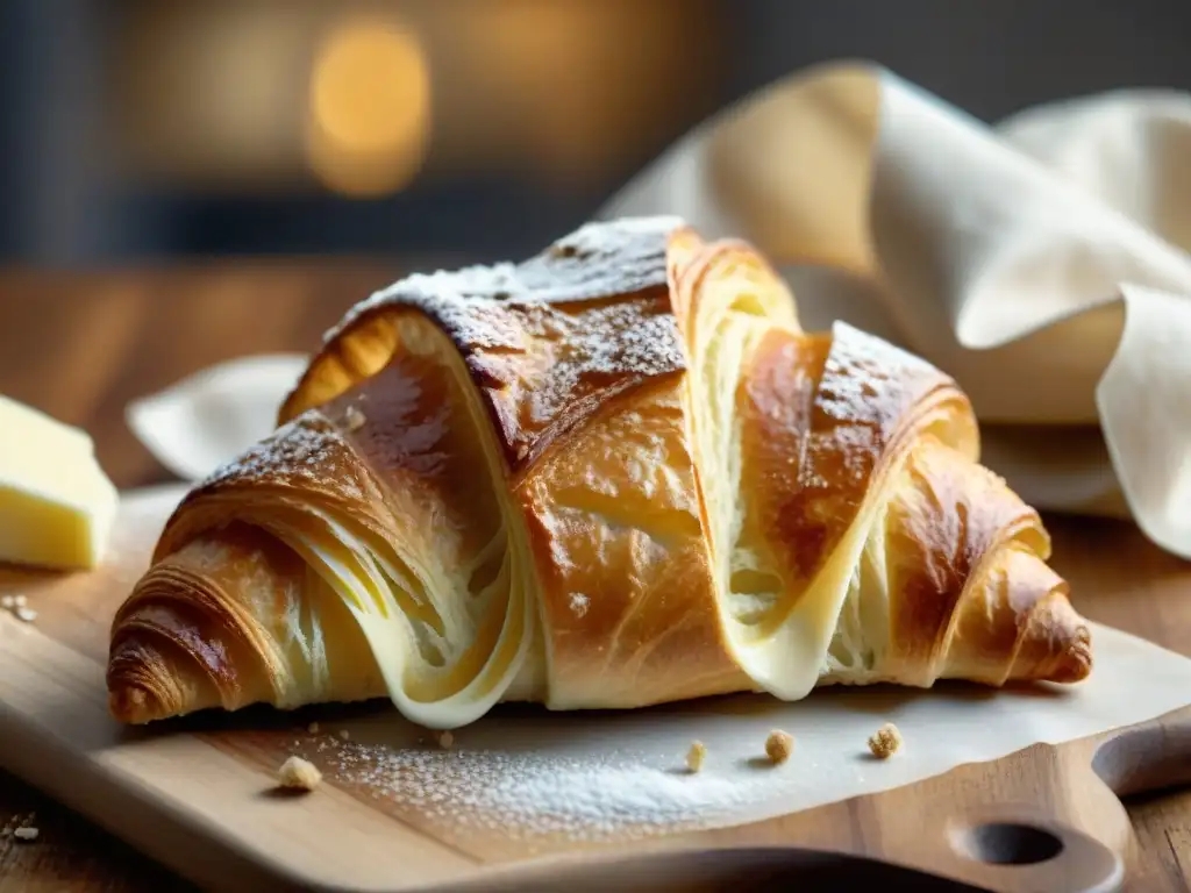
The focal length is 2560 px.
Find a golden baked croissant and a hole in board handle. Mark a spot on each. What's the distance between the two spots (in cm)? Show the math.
Golden baked croissant: pixel (593, 511), depth ≈ 39.5 cm
Hole in board handle: pixel (1008, 843), depth ≈ 36.1 cm
Gap across the image ≈ 7.4 cm
Depth gap = 39.5 - 36.1 = 3.4 cm
Straight-line distance = √(gap across the image² + depth gap²) = √(7.4² + 3.4²) = 8.1 cm
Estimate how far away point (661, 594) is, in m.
0.392
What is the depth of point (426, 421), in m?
0.409
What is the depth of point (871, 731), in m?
0.394
